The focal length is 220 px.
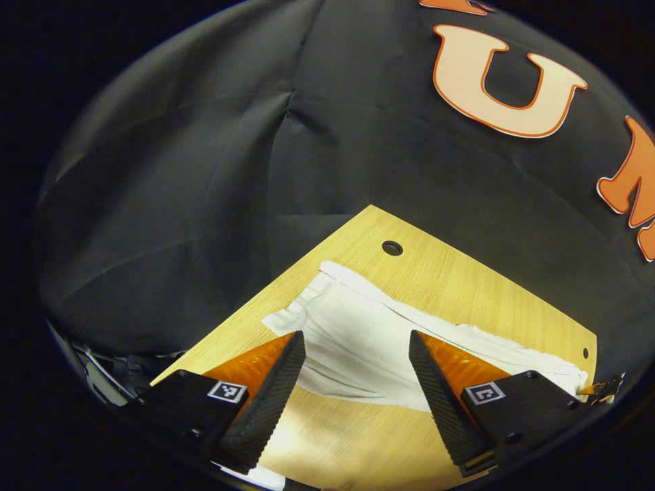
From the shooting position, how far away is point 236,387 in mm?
71

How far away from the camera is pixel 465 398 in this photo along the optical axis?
0.054 meters

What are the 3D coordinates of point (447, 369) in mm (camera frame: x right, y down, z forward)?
(61, 74, 84)

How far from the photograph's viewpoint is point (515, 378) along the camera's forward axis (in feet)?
0.164

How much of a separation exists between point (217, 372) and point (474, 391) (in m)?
0.122

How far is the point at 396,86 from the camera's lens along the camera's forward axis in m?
0.232

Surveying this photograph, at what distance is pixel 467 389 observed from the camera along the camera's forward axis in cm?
5.7

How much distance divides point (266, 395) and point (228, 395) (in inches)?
0.72

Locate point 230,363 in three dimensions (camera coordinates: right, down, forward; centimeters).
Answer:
(-5.8, 7.4, 9.8)

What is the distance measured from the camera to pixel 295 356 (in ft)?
0.408

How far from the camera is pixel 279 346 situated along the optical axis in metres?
0.124

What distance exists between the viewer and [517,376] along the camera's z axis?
0.166 feet

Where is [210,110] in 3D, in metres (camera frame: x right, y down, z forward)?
(-0.232, -0.285, 0.290)

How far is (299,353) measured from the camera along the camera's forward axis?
0.433 feet
